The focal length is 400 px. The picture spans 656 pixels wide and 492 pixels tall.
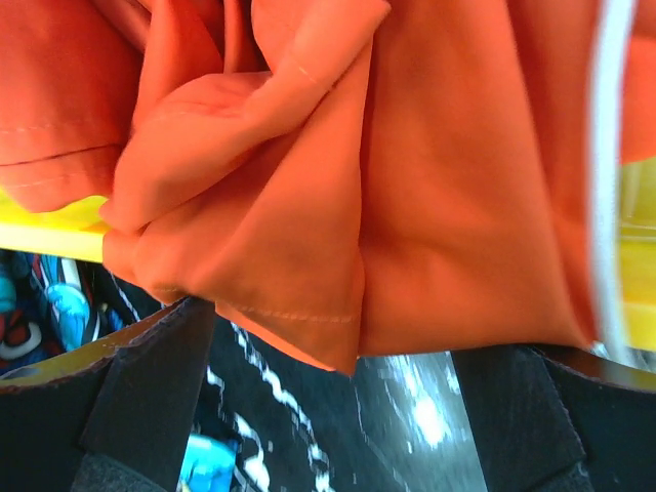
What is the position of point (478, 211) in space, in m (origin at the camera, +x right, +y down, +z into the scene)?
(0.032, -0.009, 0.089)

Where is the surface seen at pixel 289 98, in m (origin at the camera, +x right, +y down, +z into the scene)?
(-0.009, -0.033, 0.086)

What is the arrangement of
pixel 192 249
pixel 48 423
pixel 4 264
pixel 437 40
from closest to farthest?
pixel 48 423
pixel 437 40
pixel 192 249
pixel 4 264

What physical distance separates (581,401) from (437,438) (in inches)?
5.26

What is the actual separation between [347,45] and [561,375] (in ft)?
0.255

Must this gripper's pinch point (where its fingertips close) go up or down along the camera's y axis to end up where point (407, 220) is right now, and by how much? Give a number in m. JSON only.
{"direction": "up", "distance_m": 0.026}

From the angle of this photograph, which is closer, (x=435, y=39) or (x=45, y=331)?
(x=435, y=39)

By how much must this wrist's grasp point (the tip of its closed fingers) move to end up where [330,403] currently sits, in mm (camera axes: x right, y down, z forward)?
(1, 59, 55)

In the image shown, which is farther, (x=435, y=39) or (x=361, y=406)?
(x=361, y=406)

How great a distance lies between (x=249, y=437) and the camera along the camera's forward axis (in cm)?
23.0

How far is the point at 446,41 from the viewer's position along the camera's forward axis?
8.4 cm

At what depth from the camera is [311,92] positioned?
0.282 feet

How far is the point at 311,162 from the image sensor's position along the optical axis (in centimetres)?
9.1

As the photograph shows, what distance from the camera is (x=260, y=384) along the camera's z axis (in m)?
0.219

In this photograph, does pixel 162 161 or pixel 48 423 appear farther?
pixel 162 161

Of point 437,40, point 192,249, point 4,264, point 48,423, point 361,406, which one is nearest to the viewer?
point 48,423

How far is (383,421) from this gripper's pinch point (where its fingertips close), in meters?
0.083

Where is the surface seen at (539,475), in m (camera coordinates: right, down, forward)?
(0.043, 0.046, 0.082)

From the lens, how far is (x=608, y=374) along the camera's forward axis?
0.245 feet

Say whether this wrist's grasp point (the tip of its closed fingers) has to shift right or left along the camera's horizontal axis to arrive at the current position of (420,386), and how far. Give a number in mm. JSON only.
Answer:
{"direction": "right", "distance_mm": 42}

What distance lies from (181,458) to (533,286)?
10.8cm

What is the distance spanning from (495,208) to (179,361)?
0.094 m

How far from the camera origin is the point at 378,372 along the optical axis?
191 millimetres

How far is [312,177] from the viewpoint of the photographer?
0.091 m

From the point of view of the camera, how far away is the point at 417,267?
97 millimetres

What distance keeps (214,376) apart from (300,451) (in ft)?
0.209
